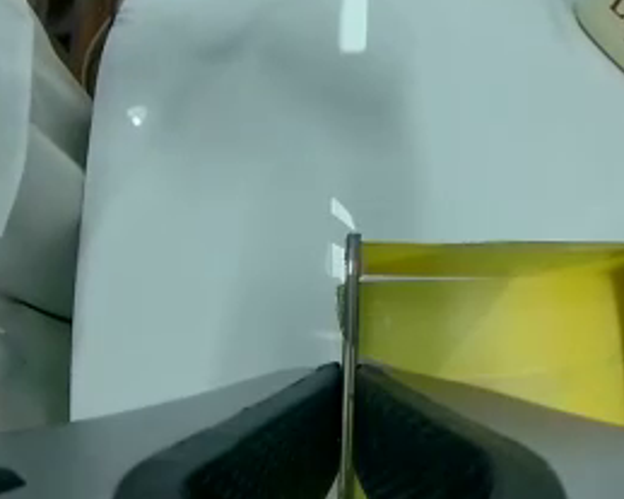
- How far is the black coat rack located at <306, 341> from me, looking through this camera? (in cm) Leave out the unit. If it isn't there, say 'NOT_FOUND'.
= NOT_FOUND
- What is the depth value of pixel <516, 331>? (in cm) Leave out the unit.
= 14.2
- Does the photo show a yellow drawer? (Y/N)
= Y
